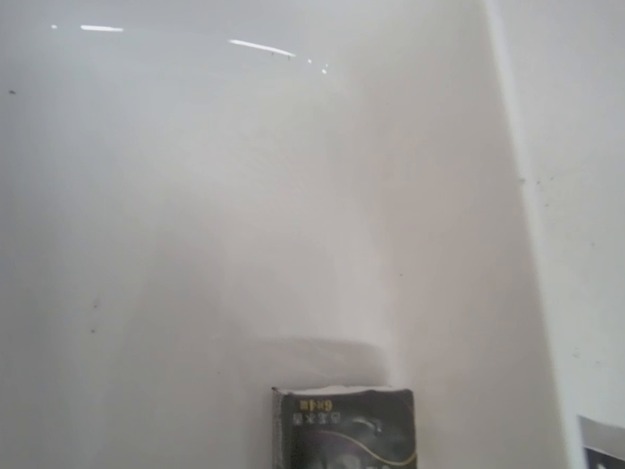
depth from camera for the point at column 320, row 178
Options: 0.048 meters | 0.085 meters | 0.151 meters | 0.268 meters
0.151 meters

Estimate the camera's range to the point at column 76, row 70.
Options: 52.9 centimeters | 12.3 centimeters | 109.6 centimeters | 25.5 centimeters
12.3 centimeters

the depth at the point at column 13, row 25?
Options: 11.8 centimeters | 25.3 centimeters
11.8 centimeters

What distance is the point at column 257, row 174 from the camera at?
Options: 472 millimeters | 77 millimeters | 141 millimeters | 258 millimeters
141 millimeters

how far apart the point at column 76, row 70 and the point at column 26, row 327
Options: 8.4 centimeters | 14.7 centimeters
8.4 centimeters

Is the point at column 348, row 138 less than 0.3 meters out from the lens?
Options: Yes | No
Yes

